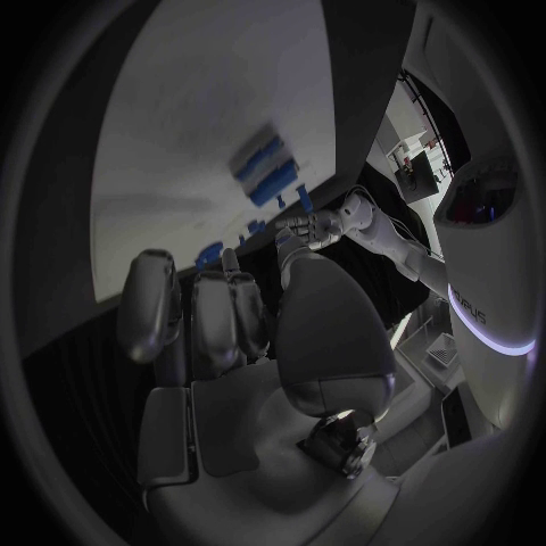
> What is the Euclidean distance between the surface at (183, 232) and the surface at (279, 141)?
a) 4 inches b) 12 inches c) 7 inches d) 2 inches
c
> I want the one farther from the camera, the surface at (281, 132) or the surface at (394, 319).
a) the surface at (394, 319) b) the surface at (281, 132)
a
> Given 9 inches, is the surface at (245, 157) nearer the camera than that?
a) No b) Yes
b
